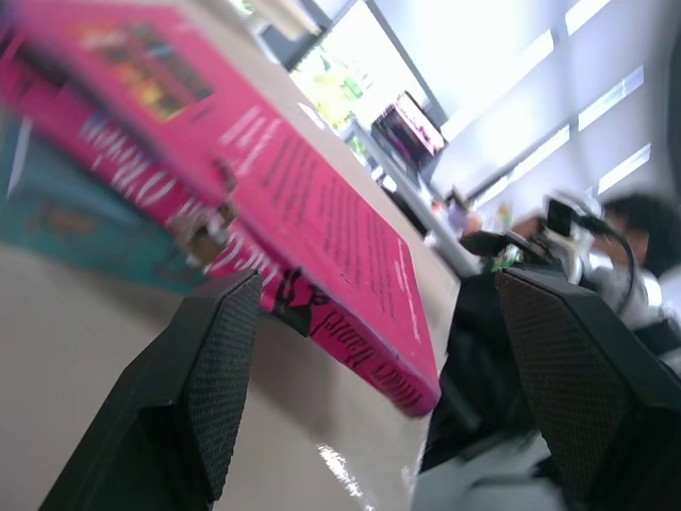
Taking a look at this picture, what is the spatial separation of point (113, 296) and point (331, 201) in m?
0.136

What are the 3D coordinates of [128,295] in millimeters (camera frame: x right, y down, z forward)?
(-74, 13, 145)

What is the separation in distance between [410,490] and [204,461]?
19.4 cm

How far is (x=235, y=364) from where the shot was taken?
82 mm

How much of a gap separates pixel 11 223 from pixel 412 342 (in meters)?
0.170

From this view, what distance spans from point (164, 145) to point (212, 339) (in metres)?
0.095

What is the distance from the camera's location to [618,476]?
63 mm

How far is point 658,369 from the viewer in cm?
6.1

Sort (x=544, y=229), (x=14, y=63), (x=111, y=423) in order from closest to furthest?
(x=111, y=423), (x=14, y=63), (x=544, y=229)

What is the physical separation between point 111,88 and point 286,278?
8.7 cm

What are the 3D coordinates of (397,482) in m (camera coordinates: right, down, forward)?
(0.030, 0.118, 0.217)

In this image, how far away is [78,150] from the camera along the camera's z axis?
0.135m

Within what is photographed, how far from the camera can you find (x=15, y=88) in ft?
0.413

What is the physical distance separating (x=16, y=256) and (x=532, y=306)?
143 mm

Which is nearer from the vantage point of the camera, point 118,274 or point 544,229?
point 118,274

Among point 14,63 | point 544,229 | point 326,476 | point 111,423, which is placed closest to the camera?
point 111,423

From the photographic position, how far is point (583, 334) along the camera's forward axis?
69 millimetres

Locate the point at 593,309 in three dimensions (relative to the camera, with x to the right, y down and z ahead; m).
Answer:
(0.044, 0.009, 0.073)

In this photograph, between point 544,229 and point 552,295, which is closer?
point 552,295

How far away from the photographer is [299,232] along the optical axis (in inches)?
7.16

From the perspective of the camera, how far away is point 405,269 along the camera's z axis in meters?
0.277

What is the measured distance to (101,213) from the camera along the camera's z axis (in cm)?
14.5
